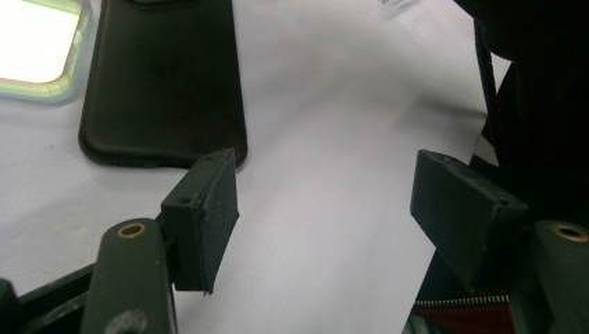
Question: Tell me which of the spot at pixel column 145, row 17 and the spot at pixel column 52, row 121 sits nearer to the lens.
Answer: spot at pixel column 52, row 121

Question: How far is the spot at pixel column 202, row 287 from me, looking through this camera? Answer in centimetres. No need to be exact.
Answer: 7

Question: What's the camera's distance to the spot at pixel column 448, row 16? Answer in centimetres. No need to be exact.
Answer: 42

Question: Tell me the distance from the viewpoint to the spot at pixel column 186, row 36. Answer in centimetres. No need to be exact.
Answer: 18

Question: With the spot at pixel column 95, row 156 as zero, what's the depth of the spot at pixel column 306, row 230? Answer in centimetres. No need to be exact.
Answer: 4

Question: I'm wondering how far the spot at pixel column 186, row 36 is from the spot at pixel column 52, row 121. Answer in centimetres. No need to be exact.
Answer: 9

